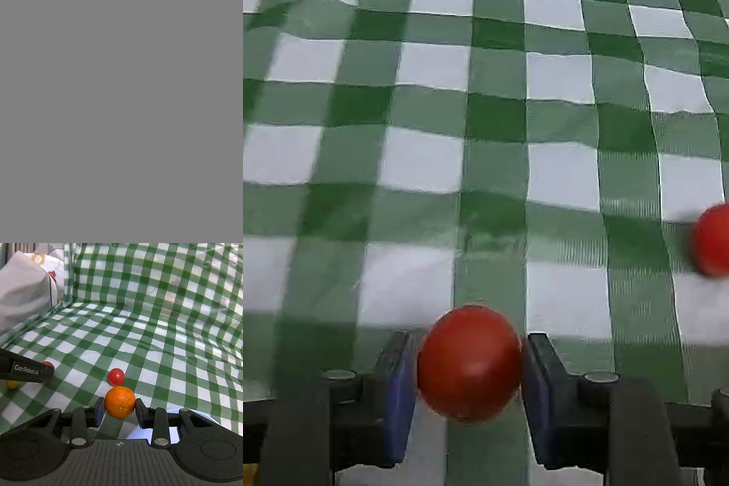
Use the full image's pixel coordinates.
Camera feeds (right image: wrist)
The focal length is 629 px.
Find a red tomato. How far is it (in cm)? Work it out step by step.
Pixel: (471, 363)
Edges: (466, 422), (472, 305)
Span in the image = √((472 - 466)² + (422 - 305)²) = 117 px
Physical span ≈ 2.9 cm
Depth = focal length × physical span / span in the image = 629 × 2.9 / 117 = 15.6 cm
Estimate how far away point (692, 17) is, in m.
0.343
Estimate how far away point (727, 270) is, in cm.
24.0
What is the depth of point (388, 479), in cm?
18.5
